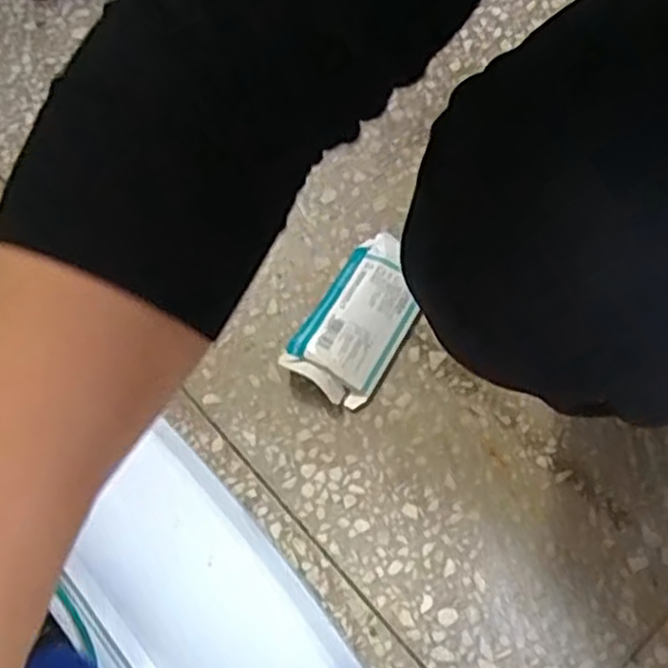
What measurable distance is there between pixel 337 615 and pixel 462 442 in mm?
161

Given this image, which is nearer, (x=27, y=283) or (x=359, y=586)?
(x=27, y=283)

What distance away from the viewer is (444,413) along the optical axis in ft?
1.98

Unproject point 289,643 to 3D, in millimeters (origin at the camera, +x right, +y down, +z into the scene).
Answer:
(-29, 206, 505)

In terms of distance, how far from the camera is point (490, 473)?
0.58 meters

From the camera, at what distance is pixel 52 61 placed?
759 mm

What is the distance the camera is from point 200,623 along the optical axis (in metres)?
0.49

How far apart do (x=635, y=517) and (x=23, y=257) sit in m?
0.49

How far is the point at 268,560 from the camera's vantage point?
54.5cm

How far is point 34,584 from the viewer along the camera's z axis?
0.21 metres

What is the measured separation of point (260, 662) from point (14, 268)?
0.35 m

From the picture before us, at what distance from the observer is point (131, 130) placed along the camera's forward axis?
25.5cm

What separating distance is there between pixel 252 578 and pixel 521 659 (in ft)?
0.66

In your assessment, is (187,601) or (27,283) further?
(187,601)

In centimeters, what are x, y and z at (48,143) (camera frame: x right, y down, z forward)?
(-9.3, -6.2, 24.7)

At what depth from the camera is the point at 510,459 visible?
58.6 centimetres

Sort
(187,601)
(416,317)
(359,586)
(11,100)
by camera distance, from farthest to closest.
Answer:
1. (11,100)
2. (416,317)
3. (359,586)
4. (187,601)

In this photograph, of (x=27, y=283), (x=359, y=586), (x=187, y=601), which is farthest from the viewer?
(x=359, y=586)

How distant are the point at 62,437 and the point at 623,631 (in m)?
0.47

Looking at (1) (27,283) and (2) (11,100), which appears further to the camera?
(2) (11,100)

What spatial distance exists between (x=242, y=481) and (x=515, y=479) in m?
0.21

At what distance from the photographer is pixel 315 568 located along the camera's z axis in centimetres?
57.0

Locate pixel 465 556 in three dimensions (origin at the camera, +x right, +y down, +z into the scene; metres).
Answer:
(0.099, 0.167, 0.565)
